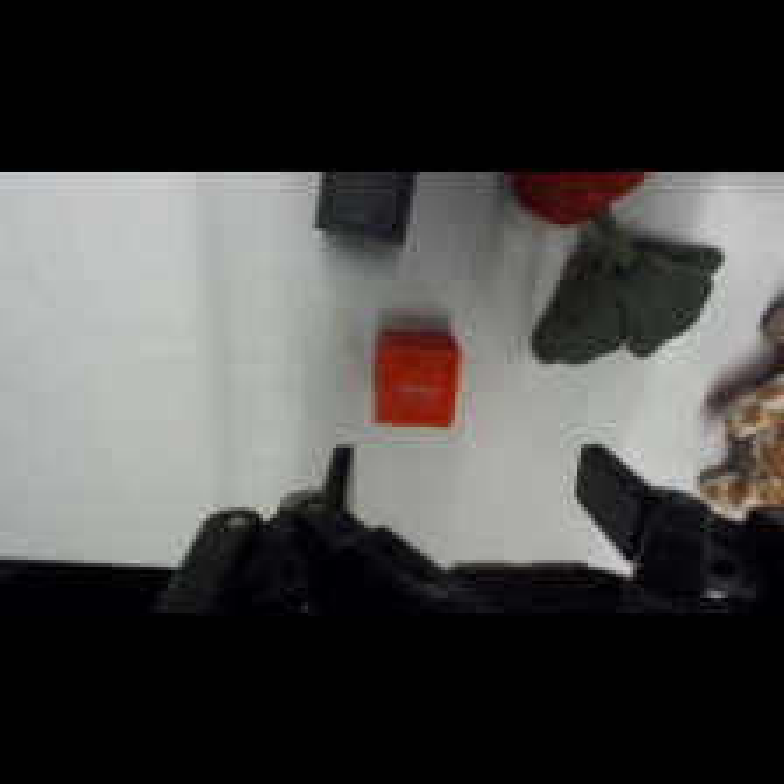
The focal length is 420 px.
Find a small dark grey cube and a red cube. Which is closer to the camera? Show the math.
Small dark grey cube: pixel (365, 204), depth ≈ 24.9 cm
Red cube: pixel (418, 376), depth ≈ 28.1 cm
Depths: 24.9 < 28.1
Answer: small dark grey cube
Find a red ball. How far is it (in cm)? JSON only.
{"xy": [575, 190], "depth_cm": 23.0}
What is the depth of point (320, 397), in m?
0.340
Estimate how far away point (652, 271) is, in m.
0.254
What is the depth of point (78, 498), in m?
0.382
